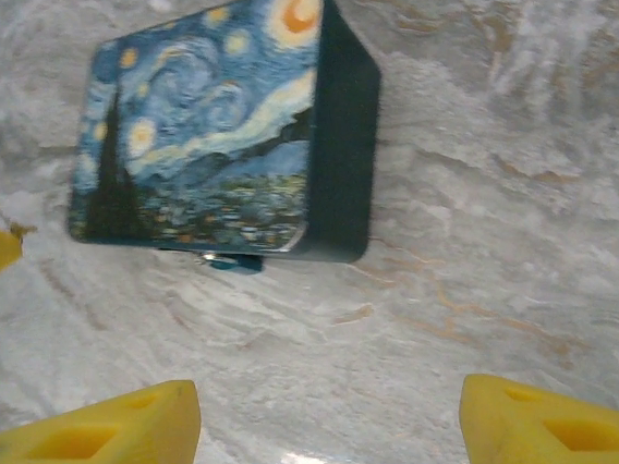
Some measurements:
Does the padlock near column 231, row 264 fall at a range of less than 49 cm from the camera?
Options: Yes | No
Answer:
Yes
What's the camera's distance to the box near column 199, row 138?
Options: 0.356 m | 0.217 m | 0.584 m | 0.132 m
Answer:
0.217 m
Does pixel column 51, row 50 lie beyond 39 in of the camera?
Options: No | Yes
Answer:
No
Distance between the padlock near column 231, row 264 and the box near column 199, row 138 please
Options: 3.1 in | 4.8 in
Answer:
3.1 in
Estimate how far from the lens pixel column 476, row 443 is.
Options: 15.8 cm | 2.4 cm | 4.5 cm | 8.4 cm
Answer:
8.4 cm
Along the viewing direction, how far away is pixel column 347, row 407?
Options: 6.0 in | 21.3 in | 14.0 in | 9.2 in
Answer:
9.2 in
